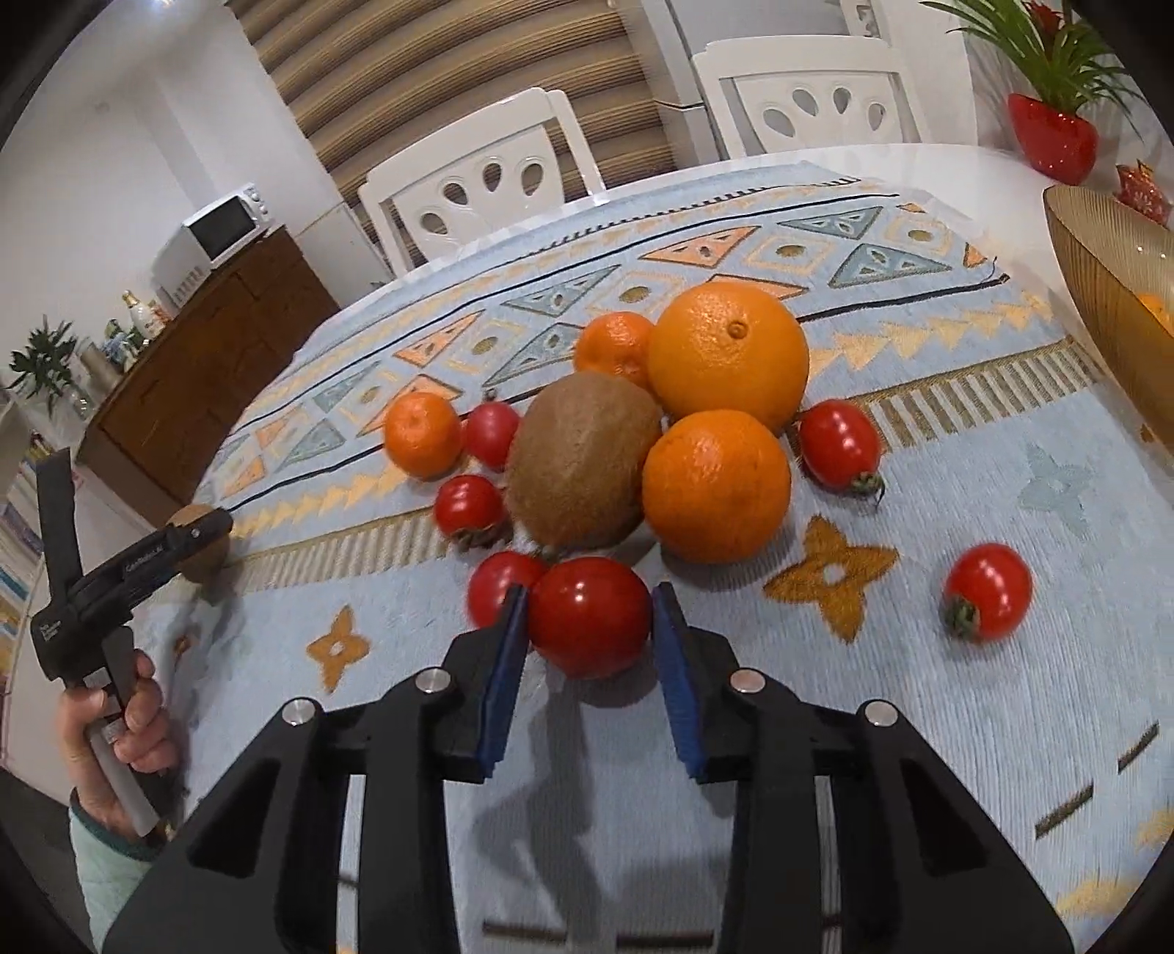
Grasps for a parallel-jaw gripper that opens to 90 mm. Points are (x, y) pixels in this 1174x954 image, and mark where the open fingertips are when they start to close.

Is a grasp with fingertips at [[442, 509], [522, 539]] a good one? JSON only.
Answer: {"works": true}

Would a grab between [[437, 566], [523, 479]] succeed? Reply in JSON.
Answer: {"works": true}

